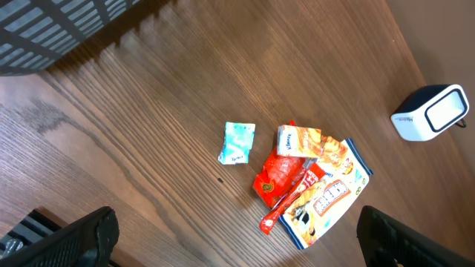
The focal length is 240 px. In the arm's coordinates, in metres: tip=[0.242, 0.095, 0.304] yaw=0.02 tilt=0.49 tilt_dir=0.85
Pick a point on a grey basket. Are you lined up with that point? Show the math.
Grey basket: pixel (47, 26)
Spot straight below the gripper: (171, 135)
Gap right in the picture ~ -0.114 m
Gap up in the picture ~ 0.114 m
Picture right, in the arm's axes = (cos(yaw), sin(yaw)) = (cos(0.02), sin(0.02)) = (1.000, 0.020)
Picture up, in the arm's axes = (-sin(yaw), cos(yaw)) = (-0.020, 1.000)
Move = gap right * picture right + gap up * picture up = -0.114 * (1.000, 0.020) + 0.114 * (-0.020, 1.000) = (-0.116, 0.112) m
Goal = tip + move = (0.242, 0.095) + (-0.116, 0.112) = (0.126, 0.207) m
Length of the move = sqrt((-0.116)**2 + 0.112**2) = 0.161 m
Lined up (within 0.02 m)? 0.161 >= 0.02, so no
